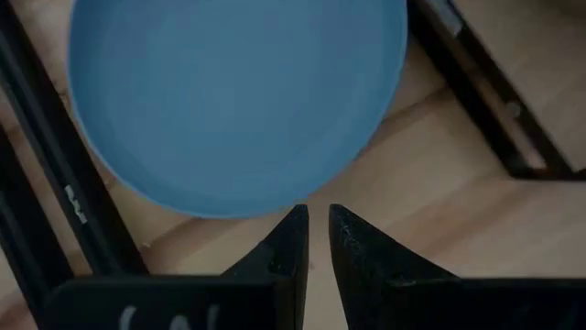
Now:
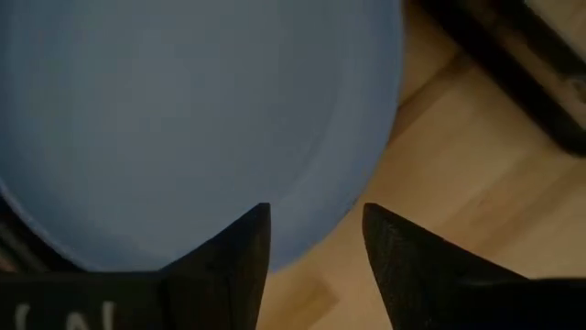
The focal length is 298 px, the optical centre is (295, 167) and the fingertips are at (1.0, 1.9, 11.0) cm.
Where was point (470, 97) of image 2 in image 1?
[445, 120]
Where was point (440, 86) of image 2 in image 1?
[425, 109]
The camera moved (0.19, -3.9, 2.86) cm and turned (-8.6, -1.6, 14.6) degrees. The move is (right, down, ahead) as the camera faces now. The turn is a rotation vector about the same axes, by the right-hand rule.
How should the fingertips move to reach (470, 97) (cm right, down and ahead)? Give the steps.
In image 1: (445, 120)
Lens distortion: small
Corrected for the turn = (445, 120) rotated by (8.6, 1.6, -14.6) degrees = (439, 32)
Shift in y = 32 − 97 = -65 px
Pixels from centre = 32 − 167 = -135 px
Depth = (focal length × move down − pixels from centre × move ahead) ÷ shift = (298 × (-3.9) − (-135) × 2.86) ÷ (-65) = (-1162.2 − (-386.1)) ÷ (-65) = -776.1 ÷ (-65) = 11.9 cm
Right of the camera = (x − centre x) × depth ÷ focal length = (470 − 295) × 11.9 ÷ 298 = 7.0 cm
Down from the camera = (y − centre y) × depth ÷ focal length = (97 − 167) × 11.9 ÷ 298 = -2.8 cm
From the fingertips = (right, down, depth) − fingertips = (7.0, -2.8, 11.9) − (1.0, 1.9, 11.0) = (6.0, -4.7, 0.9) cm
Between the fingers? no
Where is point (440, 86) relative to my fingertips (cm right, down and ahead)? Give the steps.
In image 1: (425, 109)
Lens distortion: small
Corrected for the turn = (425, 109) rotated by (8.6, 1.6, -14.6) degrees = (416, 26)
Shift in y = 26 − 86 = -60 px
Pixels from centre = 26 − 167 = -141 px
Depth = (focal length × move down − pixels from centre × move ahead) ÷ shift = (298 × (-3.9) − (-141) × 2.86) ÷ (-60) = (-1162.2 − (-403.26)) ÷ (-60) = -758.94 ÷ (-60) = 12.6 cm
Right of the camera = (x − centre x) × depth ÷ focal length = (440 − 295) × 12.6 ÷ 298 = 6.1 cm
Down from the camera = (y − centre y) × depth ÷ focal length = (86 − 167) × 12.6 ÷ 298 = -3.4 cm
From the fingertips = (right, down, depth) − fingertips = (6.1, -3.4, 12.6) − (1.0, 1.9, 11.0) = (5.1, -5.3, 1.6) cm
Between the fingers? no
